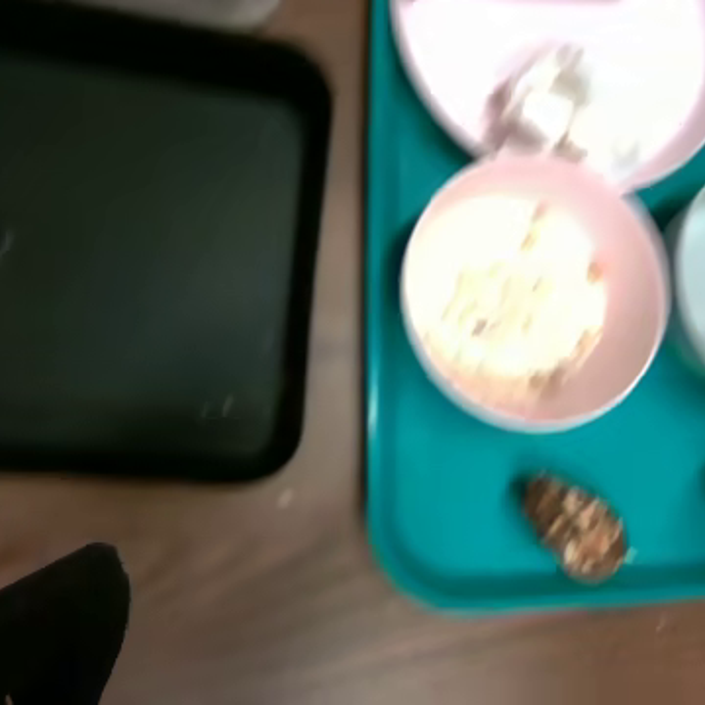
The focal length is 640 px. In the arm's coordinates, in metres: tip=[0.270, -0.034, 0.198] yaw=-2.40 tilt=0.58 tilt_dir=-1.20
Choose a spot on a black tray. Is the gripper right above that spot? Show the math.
Black tray: pixel (42, 235)
Going straight down, the gripper lands at: (327, 459)
Gap right in the picture ≈ -0.125 m
Gap up in the picture ≈ 0.096 m
Picture right, in the arm's axes = (cos(yaw), sin(yaw)) = (cos(-2.40), sin(-2.40)) = (-0.737, -0.675)
Picture up, in the arm's axes = (-sin(yaw), cos(yaw)) = (0.675, -0.737)
Move = gap right · picture right + gap up · picture up = -0.125 · (-0.737, -0.675) + 0.096 · (0.675, -0.737) = (0.157, 0.014) m
Goal = tip + move = (0.270, -0.034) + (0.157, 0.014) = (0.427, -0.020) m
Length of the move = √(0.157² + 0.014²) = 0.158 m
Lined up (within 0.02 m)? 0.158 ≥ 0.02, so no
